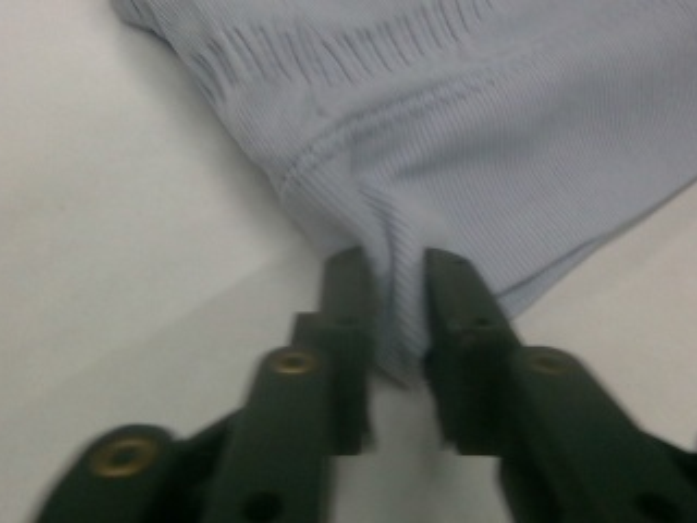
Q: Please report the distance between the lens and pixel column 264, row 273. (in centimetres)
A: ~11.5 cm
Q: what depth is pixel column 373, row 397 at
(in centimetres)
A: ~9.9 cm
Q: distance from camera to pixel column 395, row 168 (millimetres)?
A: ~105 mm
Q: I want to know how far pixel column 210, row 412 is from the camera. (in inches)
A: ~3.9 in
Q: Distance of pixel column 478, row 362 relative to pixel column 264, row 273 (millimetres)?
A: ~60 mm
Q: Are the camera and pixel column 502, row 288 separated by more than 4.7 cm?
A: yes
